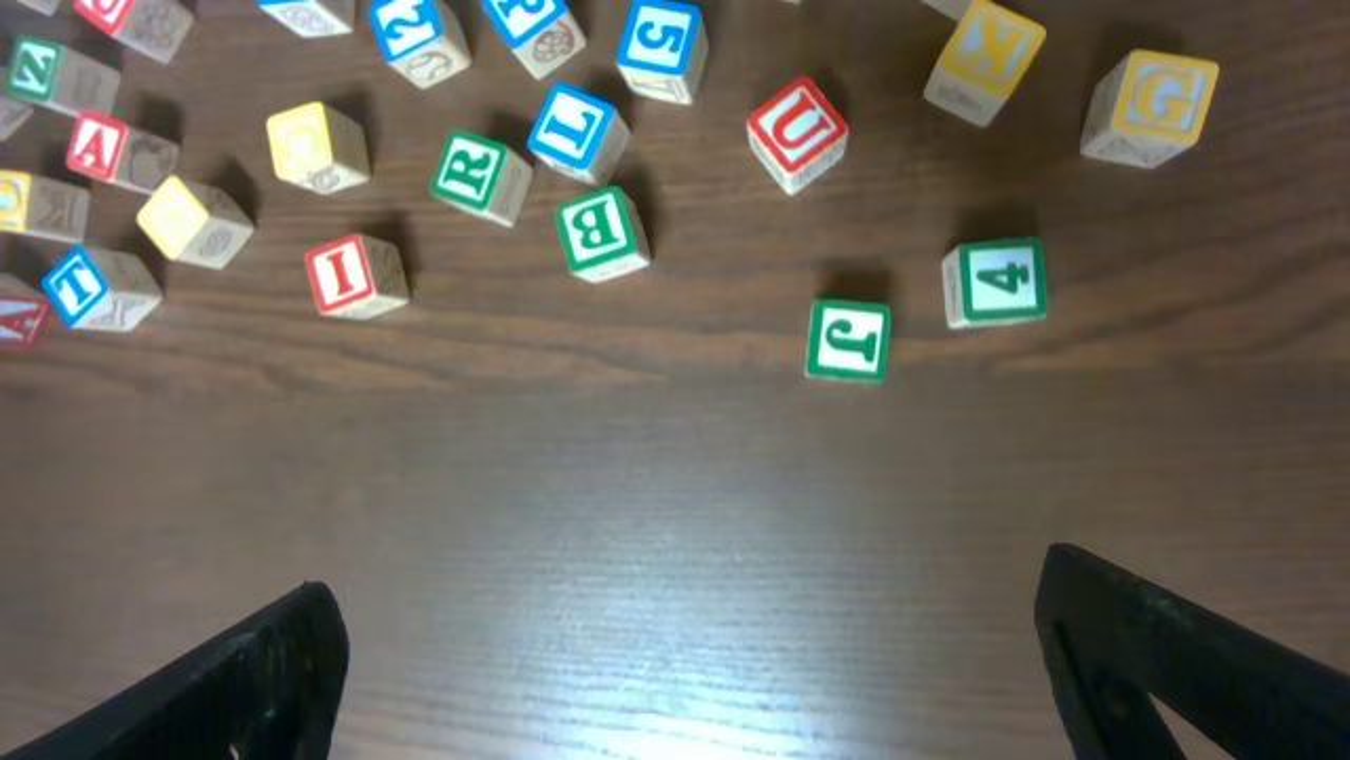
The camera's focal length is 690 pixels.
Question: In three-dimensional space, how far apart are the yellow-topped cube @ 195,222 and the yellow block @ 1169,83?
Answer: 0.414 m

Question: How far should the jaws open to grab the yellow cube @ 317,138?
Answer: 0.041 m

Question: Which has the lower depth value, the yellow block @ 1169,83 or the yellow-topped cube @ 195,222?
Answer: the yellow block

